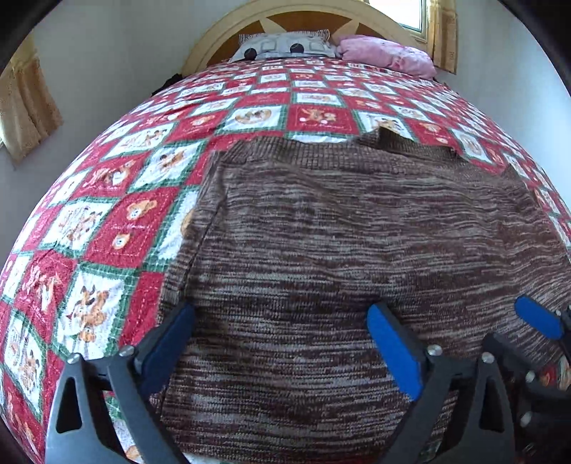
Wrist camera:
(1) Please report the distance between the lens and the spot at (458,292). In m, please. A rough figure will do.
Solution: 0.10 metres.
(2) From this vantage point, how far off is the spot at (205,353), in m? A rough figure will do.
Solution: 0.10 metres.
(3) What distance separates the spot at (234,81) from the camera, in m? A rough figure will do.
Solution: 0.52 metres.
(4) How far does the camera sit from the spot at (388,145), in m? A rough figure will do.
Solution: 0.20 metres.
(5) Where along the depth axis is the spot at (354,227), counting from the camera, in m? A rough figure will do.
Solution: 0.13 metres.
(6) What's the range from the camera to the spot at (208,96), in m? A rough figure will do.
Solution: 0.43 metres.
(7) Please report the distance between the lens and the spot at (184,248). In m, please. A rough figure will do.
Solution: 0.12 metres.
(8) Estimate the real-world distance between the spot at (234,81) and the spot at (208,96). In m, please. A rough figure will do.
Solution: 0.16 metres.
